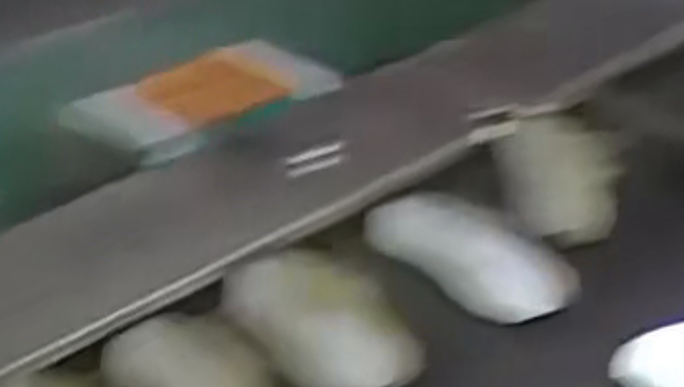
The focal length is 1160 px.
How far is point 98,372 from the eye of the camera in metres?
1.179

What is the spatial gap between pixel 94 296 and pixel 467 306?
40.1 centimetres

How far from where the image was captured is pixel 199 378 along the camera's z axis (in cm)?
109.4

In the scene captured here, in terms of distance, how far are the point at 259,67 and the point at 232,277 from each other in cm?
67.8

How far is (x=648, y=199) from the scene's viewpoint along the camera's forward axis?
1298 mm

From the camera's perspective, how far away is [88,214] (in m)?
1.288

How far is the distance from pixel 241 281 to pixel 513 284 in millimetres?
286

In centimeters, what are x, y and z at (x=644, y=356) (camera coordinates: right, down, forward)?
(30.0, 16.2, 112.6)

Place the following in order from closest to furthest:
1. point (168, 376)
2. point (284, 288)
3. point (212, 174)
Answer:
1. point (168, 376)
2. point (284, 288)
3. point (212, 174)

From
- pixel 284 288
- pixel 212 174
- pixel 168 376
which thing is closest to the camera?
pixel 168 376

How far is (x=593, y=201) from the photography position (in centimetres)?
130.3

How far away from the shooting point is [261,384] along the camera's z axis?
1.082m

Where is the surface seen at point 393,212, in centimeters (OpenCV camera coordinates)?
(5.7, 2.1, 126.7)

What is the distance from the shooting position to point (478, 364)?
1102 mm

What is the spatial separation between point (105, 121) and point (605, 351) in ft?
3.299

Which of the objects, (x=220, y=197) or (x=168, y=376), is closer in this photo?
(x=168, y=376)

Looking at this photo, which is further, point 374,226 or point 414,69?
point 414,69

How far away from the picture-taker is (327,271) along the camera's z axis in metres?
1.230

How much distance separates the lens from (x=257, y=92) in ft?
6.402

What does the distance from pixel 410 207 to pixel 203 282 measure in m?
0.239

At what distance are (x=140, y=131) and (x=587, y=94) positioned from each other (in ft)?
2.418

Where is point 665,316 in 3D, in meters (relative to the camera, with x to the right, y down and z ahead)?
(0.329, 0.124, 1.154)
